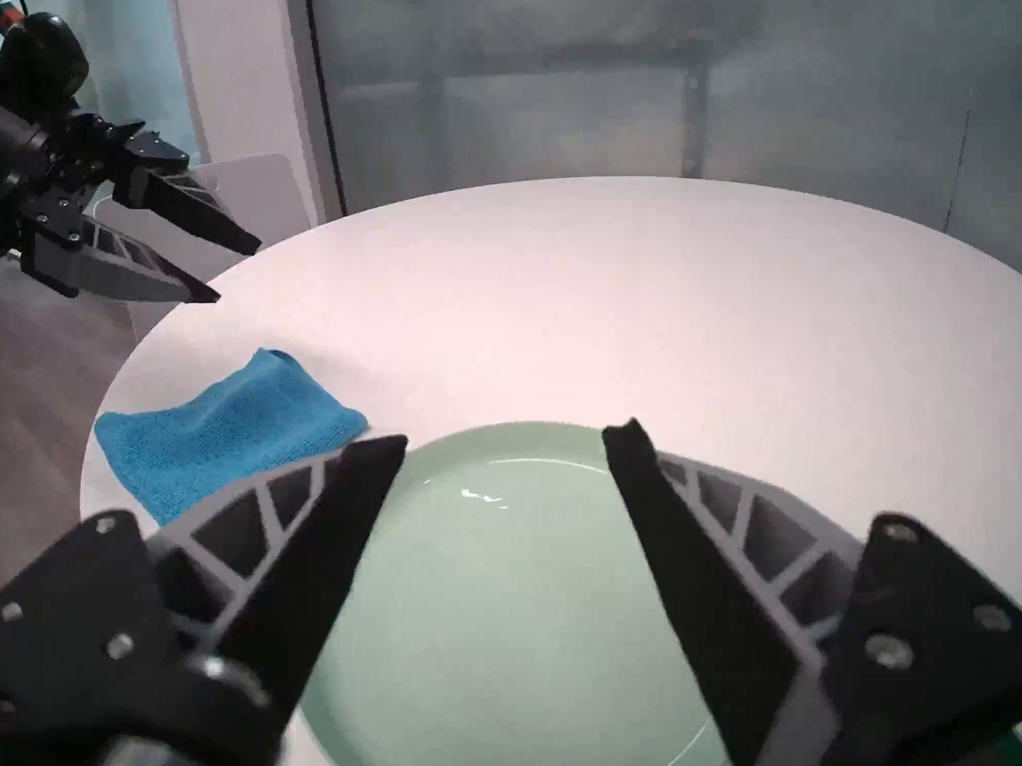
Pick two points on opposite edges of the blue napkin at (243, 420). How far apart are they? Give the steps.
Actual size ≈ 13.3 cm
Endpoints: (117, 476), (320, 386)
Apparent size = √((320 − 117)² + (476 − 386)²) = 222 px
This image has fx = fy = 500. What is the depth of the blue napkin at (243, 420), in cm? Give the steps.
Distance from the camera = focal length × actual size ÷ apparent size = 500 × 13.3 ÷ 222 = 30.0 cm
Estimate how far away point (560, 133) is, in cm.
101.2
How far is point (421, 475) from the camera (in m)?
0.264
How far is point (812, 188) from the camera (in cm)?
82.4
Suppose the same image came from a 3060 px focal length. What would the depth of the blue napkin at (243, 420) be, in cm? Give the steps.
Distance from the camera = focal length × actual size ÷ apparent size = 3060 × 13.3 ÷ 222 = 183.3 cm
